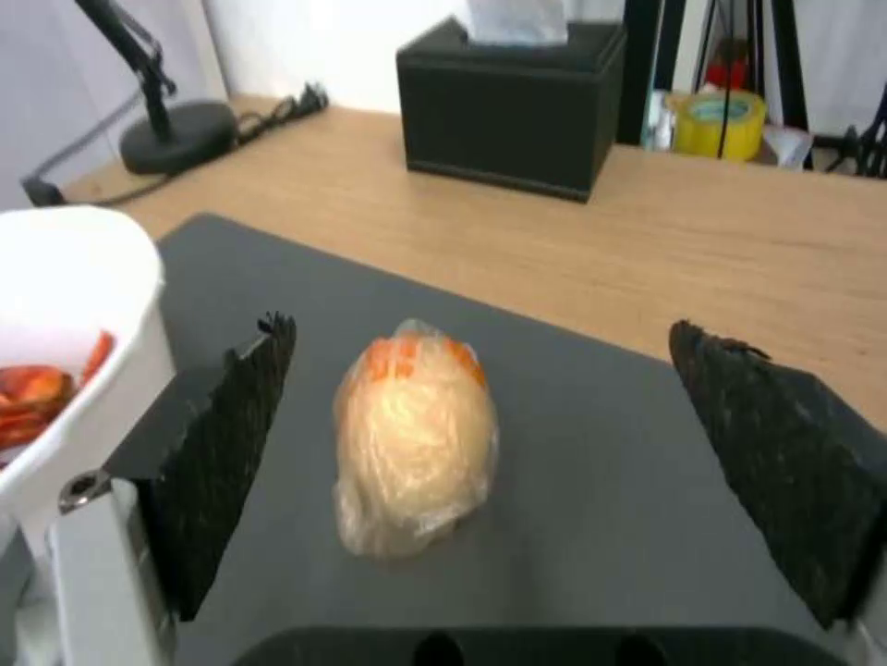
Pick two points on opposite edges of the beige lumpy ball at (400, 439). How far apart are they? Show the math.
Real span ~ 8.0 cm
Edge pixels: (335, 439), (499, 440)
Span in the image = sqrt((499 - 335)**2 + (440 - 439)**2) = 164 px
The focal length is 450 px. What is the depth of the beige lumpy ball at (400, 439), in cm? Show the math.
Depth = focal length * real span / span in the image = 450 * 8.0 / 164 = 22.0 cm
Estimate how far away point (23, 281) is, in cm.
28.4
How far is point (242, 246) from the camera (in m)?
0.425
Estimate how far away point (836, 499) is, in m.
0.075
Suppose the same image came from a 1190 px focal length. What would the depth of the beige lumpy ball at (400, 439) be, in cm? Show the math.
Depth = focal length * real span / span in the image = 1190 * 8.0 / 164 = 58.0 cm
